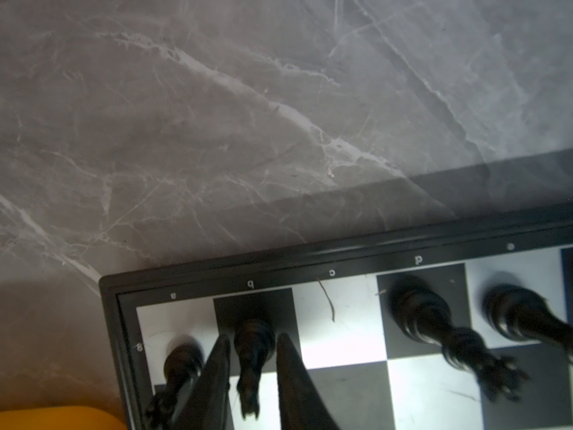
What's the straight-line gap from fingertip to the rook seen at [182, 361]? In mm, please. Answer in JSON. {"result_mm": 33}
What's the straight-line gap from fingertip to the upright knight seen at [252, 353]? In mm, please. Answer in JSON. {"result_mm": 4}
